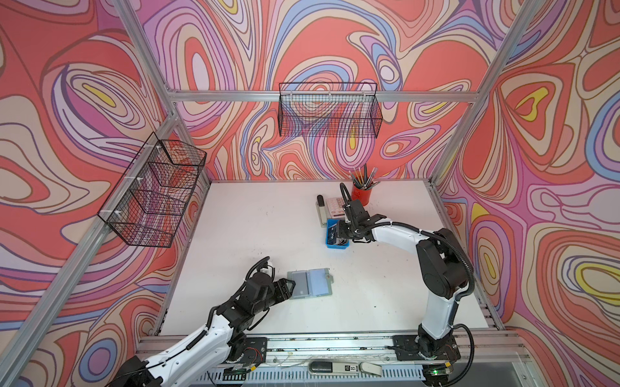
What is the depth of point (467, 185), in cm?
102.0
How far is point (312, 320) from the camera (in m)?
0.823
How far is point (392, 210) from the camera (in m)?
1.125
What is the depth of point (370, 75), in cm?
90.6
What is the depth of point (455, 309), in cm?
56.4
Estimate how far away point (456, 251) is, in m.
0.529
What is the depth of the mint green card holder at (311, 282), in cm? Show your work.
Physical span ≈ 10.2 cm
Edges: (310, 268), (312, 297)
Apparent span = √((312 - 310)² + (297 - 268)²) = 29 px
Focal length ≈ 240 px
Depth = focal length × physical span / apparent span = 240 × 10.2 / 29 = 84.4 cm
